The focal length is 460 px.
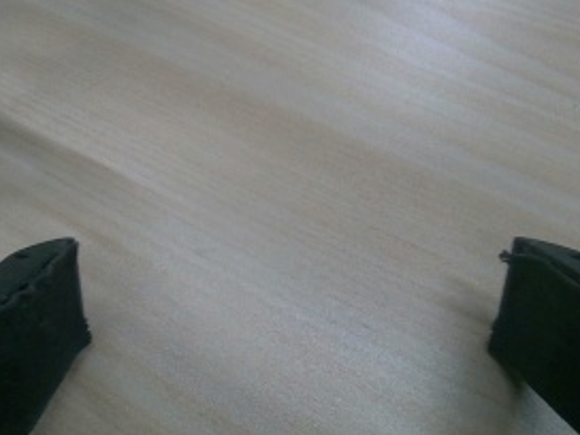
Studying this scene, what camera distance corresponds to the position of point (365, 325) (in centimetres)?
10.6

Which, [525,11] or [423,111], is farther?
[525,11]

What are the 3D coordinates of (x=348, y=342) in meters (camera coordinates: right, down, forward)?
(0.013, 0.028, 0.104)

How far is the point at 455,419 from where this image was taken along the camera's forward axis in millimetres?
99

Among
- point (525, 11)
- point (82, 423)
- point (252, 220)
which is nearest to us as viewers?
point (82, 423)

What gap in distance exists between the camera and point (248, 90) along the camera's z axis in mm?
136

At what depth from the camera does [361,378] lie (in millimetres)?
101

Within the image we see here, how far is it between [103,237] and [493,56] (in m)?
0.128

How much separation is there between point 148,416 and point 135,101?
86 millimetres

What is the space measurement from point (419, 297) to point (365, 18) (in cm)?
9.4

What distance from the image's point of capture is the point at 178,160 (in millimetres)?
122

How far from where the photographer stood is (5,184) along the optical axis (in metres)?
0.114

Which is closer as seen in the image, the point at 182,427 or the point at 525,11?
the point at 182,427

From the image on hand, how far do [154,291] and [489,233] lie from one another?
0.084 m

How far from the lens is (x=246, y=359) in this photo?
0.328 ft

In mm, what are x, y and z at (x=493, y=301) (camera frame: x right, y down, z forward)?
(47, 20, 112)

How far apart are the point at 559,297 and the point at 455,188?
0.053 metres

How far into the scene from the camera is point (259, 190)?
0.395ft

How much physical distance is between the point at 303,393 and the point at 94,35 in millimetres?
123

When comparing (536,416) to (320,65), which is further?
(320,65)

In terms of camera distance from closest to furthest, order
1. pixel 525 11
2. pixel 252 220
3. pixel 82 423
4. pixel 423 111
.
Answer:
pixel 82 423
pixel 252 220
pixel 423 111
pixel 525 11

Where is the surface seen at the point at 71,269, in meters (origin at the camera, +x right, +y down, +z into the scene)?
(-0.039, 0.009, 0.079)

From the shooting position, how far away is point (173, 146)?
12.4 centimetres
